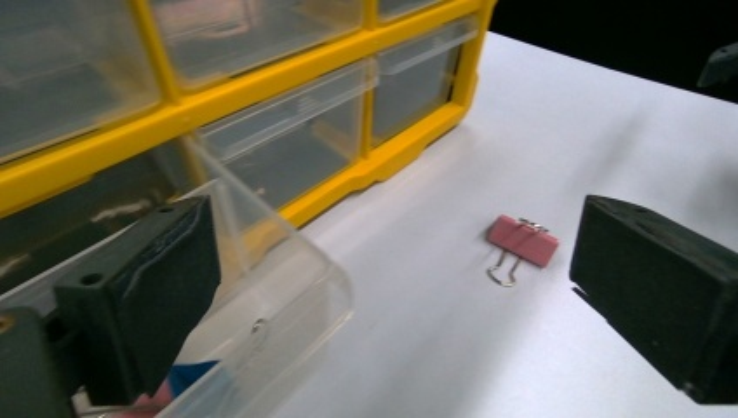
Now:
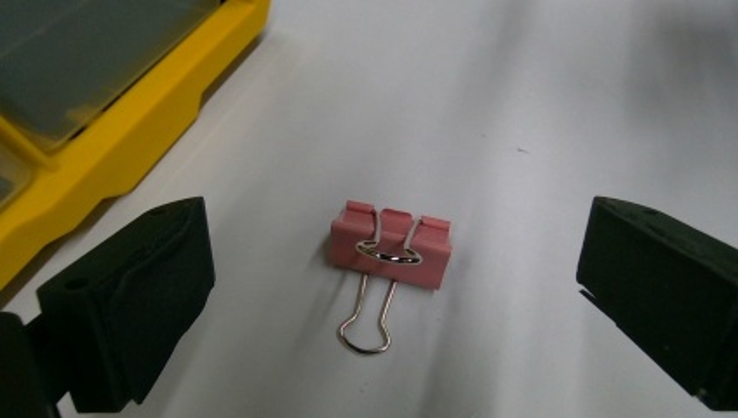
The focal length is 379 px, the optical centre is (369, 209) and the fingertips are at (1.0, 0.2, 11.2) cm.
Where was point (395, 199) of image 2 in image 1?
[528, 220]
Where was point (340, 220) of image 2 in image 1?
[498, 219]
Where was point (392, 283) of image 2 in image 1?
[520, 258]
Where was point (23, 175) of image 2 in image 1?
[354, 158]
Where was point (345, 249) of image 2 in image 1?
[500, 233]
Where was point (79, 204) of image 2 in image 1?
[368, 178]
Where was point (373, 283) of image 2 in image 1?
[509, 255]
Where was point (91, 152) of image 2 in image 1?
[381, 157]
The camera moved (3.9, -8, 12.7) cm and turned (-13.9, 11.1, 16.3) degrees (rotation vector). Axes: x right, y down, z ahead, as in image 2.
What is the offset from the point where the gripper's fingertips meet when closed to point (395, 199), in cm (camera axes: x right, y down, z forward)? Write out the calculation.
Match in image 1: (528, 220)
Lens distortion: small
With the camera's turn undone = (528, 220) rotated by (13.9, -11.1, -16.3) degrees = (436, 96)
Shift in y = 96 - 199 = -103 px
Pixels from centre = 96 - 209 = -113 px
Depth = (focal length × move down - pixels from centre × move ahead) / shift = (379 × (-8) - (-113) × 12.7) / (-103) = (-3032 - (-1435.1)) / (-103) = -1596.9 / (-103) = 15.5 cm
Right of the camera = (x - centre x) × depth / focal length = (395 - 369) × 15.5 / 379 = 1.1 cm
Down from the camera = (y - centre y) × depth / focal length = (199 - 209) × 15.5 / 379 = -0.4 cm
From the fingertips = (right, down, depth) - fingertips = (1.1, -0.4, 15.5) - (1.0, 0.2, 11.2) = (0.1, -0.6, 4.3) cm
Would the fingertips close on that exact spot? no
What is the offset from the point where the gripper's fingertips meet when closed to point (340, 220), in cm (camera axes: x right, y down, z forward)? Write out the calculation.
Match in image 1: (498, 219)
Lens distortion: small
With the camera's turn undone = (498, 219) rotated by (13.9, -11.1, -16.3) degrees = (408, 102)
Shift in y = 102 - 220 = -118 px
Pixels from centre = 102 - 209 = -107 px
Depth = (focal length × move down - pixels from centre × move ahead) / shift = (379 × (-8) - (-107) × 12.7) / (-118) = (-3032 - (-1358.9)) / (-118) = -1673.1 / (-118) = 14.2 cm
Right of the camera = (x - centre x) × depth / focal length = (340 - 369) × 14.2 / 379 = -1.1 cm
Down from the camera = (y - centre y) × depth / focal length = (220 - 209) × 14.2 / 379 = 0.4 cm
From the fingertips = (right, down, depth) - fingertips = (-1.1, 0.4, 14.2) - (1.0, 0.2, 11.2) = (-2.1, 0.2, 3.0) cm
Would the fingertips close on that exact spot? no
